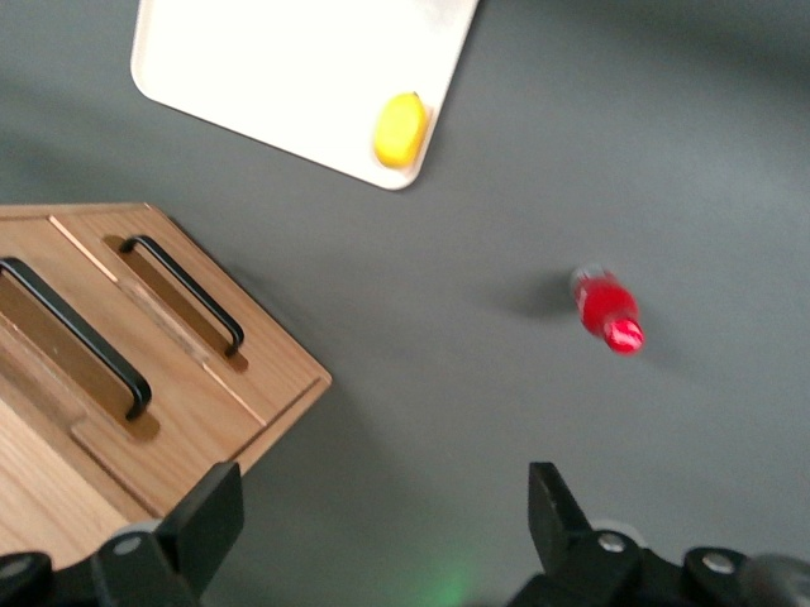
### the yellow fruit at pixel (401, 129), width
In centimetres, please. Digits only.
5.4

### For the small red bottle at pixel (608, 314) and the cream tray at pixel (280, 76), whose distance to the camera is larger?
cream tray

